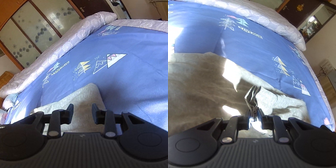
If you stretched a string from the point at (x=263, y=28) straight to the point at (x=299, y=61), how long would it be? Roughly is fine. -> 418 millimeters
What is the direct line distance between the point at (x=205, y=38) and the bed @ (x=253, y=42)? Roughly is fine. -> 243 millimeters
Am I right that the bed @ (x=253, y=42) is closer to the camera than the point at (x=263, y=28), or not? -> Yes
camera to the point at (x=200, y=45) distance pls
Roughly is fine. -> 267 millimeters
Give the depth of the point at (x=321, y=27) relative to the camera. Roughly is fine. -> 1579 millimeters
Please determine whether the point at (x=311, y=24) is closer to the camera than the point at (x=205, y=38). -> No
